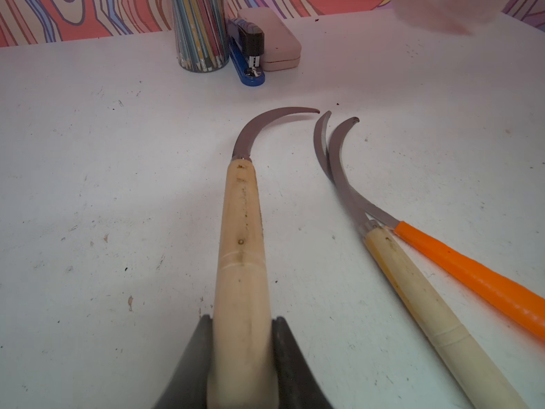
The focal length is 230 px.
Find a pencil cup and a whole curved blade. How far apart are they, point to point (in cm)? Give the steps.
Pencil cup: pixel (200, 34), depth ≈ 32.7 cm
Whole curved blade: pixel (264, 120), depth ≈ 29.7 cm
Gap across the image ≈ 15.1 cm
Depth gap = 32.7 - 29.7 = 3.0 cm
Total distance = √(gap across the image² + depth gap²) = √(15.1² + 3.0²) = 15.4 cm
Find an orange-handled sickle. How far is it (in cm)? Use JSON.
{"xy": [486, 282], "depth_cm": 17.7}
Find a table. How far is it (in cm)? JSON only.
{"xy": [50, 175], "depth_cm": 25.1}
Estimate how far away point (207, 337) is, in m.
0.074
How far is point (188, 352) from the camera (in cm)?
6.7
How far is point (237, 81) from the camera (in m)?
0.355
